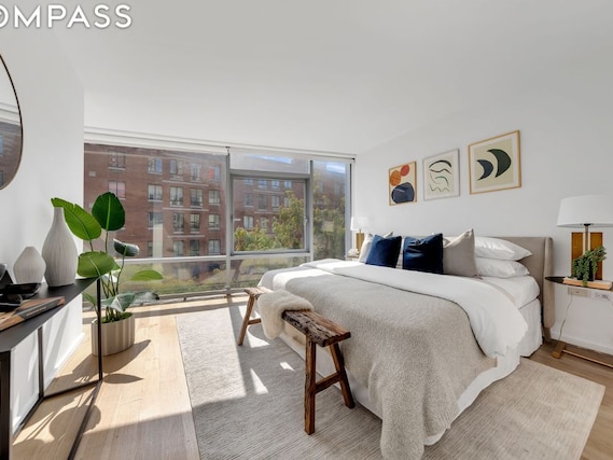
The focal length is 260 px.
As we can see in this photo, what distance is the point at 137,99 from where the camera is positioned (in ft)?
8.95

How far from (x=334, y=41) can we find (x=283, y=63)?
0.47m

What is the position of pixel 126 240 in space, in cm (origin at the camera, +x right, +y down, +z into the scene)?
(-257, 16, 365)

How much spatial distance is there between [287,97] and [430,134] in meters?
2.05

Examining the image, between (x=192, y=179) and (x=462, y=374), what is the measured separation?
406cm

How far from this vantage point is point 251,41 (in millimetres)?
1946

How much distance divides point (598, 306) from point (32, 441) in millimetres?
4071

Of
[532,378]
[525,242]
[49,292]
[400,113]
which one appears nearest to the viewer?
[49,292]

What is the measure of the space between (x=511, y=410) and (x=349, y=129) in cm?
339

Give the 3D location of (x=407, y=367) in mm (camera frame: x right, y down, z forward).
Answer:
(469, 643, 1238)

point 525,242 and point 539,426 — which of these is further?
point 525,242

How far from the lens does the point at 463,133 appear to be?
320 centimetres

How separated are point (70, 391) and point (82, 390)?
0.23 feet

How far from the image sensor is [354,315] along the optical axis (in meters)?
1.60

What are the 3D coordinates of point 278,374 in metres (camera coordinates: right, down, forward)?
(-0.22, 1.10, 2.00)

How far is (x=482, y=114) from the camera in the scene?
302 cm

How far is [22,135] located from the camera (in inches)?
55.5

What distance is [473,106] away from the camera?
3.08 metres

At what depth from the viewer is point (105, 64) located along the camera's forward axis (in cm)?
215

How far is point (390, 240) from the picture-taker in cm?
304

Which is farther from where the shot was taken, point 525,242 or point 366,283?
point 525,242

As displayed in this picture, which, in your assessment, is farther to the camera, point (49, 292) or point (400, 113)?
point (400, 113)

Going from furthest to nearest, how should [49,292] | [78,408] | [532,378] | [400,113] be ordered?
[400,113], [532,378], [78,408], [49,292]
